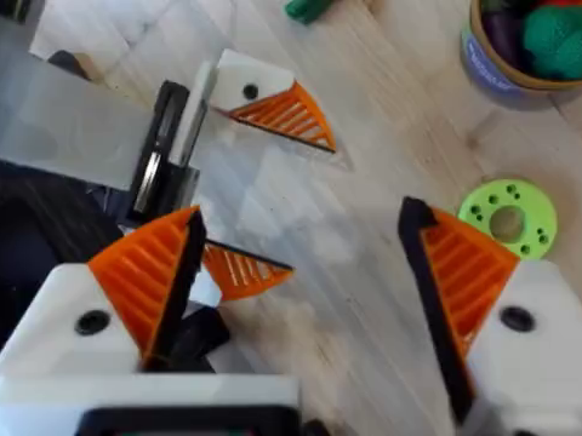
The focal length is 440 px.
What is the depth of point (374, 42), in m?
0.48
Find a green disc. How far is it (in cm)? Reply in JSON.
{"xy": [507, 195], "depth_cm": 43.9}
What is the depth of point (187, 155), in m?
0.30
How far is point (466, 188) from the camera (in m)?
0.46
